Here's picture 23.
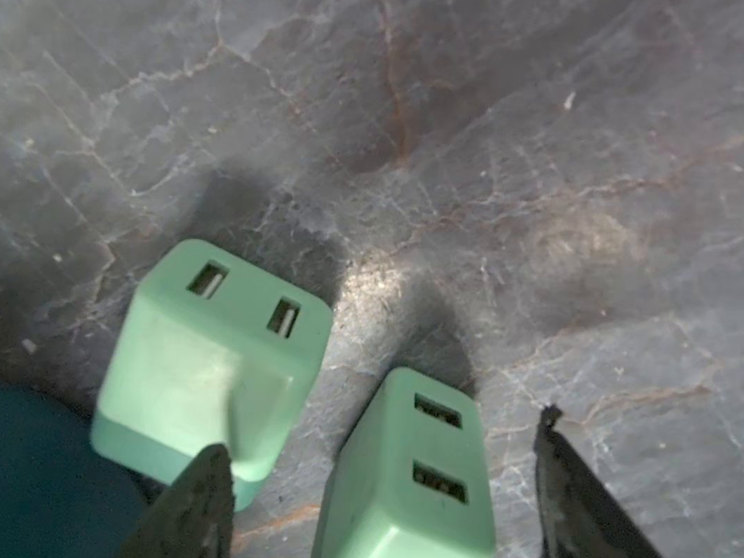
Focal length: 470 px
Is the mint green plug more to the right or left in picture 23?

Left

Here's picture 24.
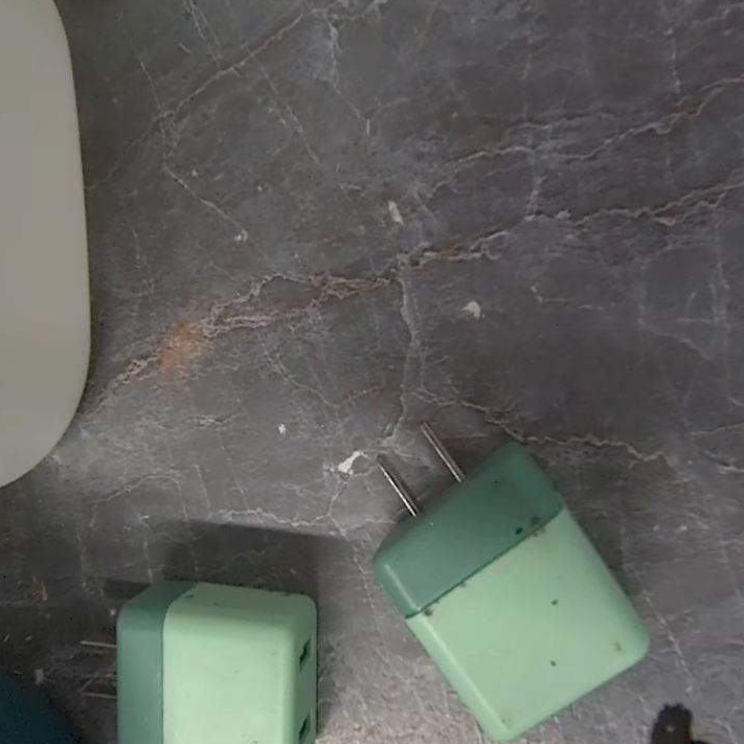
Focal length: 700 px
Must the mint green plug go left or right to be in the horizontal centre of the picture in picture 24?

Left

